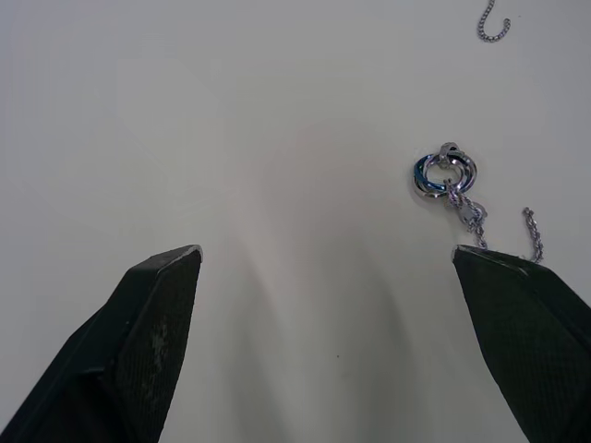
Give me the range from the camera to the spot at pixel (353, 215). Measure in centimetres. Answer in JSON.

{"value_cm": 14.8}

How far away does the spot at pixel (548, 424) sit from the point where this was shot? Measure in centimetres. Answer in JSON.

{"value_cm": 6.3}

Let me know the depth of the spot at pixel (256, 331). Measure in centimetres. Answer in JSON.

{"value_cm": 13.5}

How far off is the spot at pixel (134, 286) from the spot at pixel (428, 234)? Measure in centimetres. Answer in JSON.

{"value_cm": 10.9}

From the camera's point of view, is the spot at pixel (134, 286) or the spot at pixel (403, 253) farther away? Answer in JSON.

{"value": "spot at pixel (403, 253)"}

